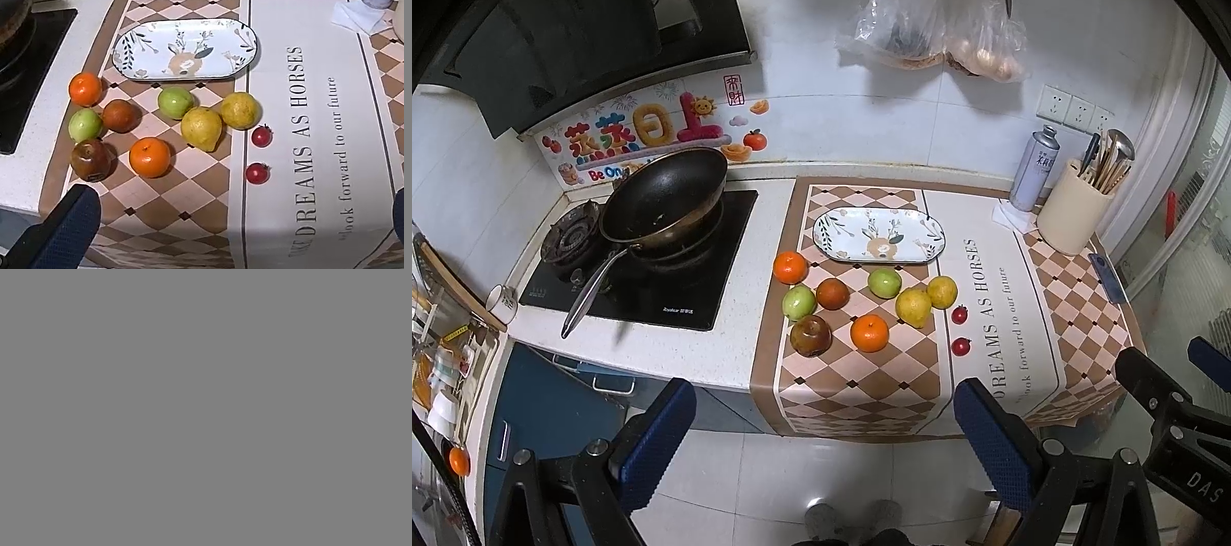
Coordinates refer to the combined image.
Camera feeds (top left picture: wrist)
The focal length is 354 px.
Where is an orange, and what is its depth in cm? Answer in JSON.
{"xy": [149, 156], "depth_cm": 48.8}
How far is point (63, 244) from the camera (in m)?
0.082
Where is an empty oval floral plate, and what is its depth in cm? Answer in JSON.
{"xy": [186, 48], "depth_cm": 67.4}
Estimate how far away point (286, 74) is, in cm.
63.4
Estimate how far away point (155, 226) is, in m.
0.465
